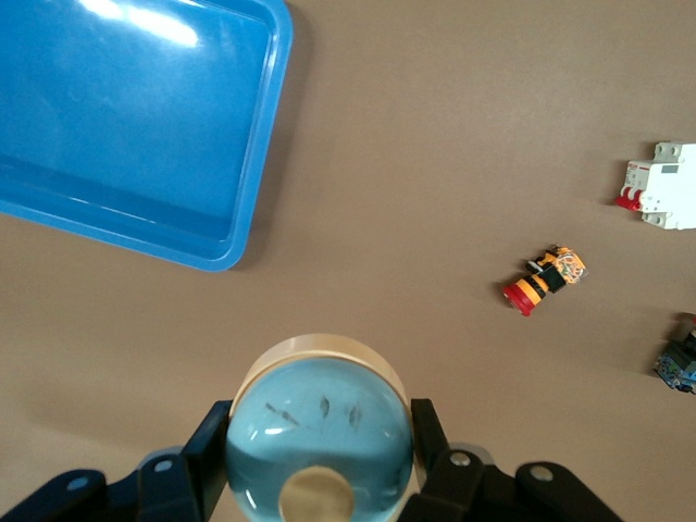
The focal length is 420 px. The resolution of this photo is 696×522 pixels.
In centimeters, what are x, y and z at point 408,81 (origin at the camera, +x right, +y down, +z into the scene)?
(5.4, -16.9, 38.9)

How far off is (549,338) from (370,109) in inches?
12.44

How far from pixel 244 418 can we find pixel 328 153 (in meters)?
0.326

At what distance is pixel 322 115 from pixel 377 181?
0.270 ft

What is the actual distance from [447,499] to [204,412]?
1.628 ft

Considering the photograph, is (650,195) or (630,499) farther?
(630,499)

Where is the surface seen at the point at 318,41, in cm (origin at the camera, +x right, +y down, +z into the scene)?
(-2.9, -20.1, 38.1)

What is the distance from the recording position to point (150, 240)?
1.387 feet

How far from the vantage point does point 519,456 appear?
0.523m

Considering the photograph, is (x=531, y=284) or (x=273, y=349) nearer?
(x=273, y=349)

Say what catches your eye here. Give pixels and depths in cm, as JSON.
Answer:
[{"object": "bell", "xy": [320, 434], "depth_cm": 11.6}]

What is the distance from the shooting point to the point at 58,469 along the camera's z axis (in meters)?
0.566

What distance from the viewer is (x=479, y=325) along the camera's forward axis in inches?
18.39

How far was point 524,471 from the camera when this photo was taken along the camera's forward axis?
0.343ft

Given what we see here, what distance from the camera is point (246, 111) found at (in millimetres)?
400

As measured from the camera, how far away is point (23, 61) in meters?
0.395

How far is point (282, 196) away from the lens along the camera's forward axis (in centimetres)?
42.9

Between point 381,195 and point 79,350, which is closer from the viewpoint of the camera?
point 381,195
